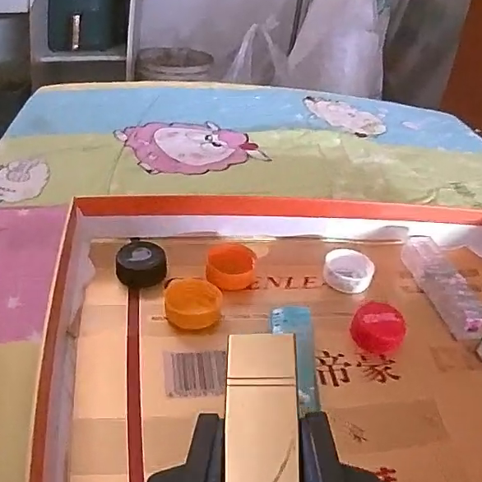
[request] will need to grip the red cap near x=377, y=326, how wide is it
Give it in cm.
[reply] Looks like 3.0 cm.
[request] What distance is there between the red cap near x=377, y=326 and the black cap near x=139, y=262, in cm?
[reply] My estimate is 13.5 cm.
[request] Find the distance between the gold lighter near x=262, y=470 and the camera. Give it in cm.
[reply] The depth is 10.9 cm.
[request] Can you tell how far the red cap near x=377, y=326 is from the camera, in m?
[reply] 0.264 m.
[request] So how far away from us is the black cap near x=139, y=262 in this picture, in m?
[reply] It's 0.278 m away.
